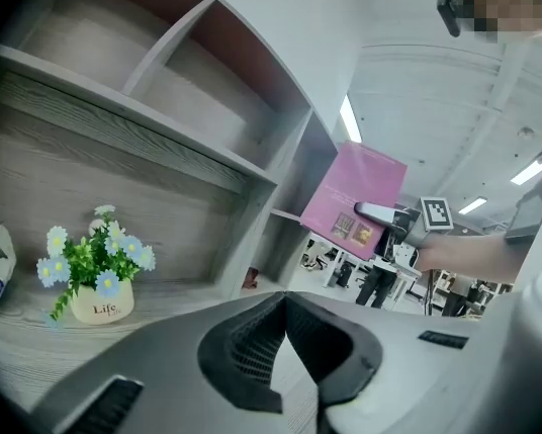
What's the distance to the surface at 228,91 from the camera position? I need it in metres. 0.299 m
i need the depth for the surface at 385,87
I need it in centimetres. 115.6 cm
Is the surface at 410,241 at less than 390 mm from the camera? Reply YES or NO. YES
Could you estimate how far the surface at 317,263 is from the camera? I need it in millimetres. 3129 mm
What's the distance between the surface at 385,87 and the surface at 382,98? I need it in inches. 7.9 in
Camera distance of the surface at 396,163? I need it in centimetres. 26.7 cm
